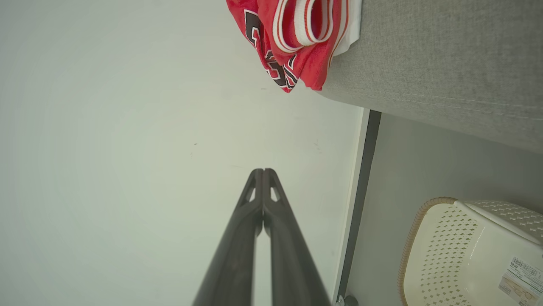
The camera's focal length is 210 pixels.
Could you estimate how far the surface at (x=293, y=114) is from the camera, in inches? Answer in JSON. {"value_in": 24.3}
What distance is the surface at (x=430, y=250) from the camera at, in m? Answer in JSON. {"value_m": 0.415}
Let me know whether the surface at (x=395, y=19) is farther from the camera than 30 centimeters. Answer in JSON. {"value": false}
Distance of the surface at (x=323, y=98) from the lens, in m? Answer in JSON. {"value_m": 0.606}
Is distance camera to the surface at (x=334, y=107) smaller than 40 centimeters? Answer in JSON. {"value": false}
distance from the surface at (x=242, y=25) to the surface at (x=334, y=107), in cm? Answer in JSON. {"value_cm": 41.6}
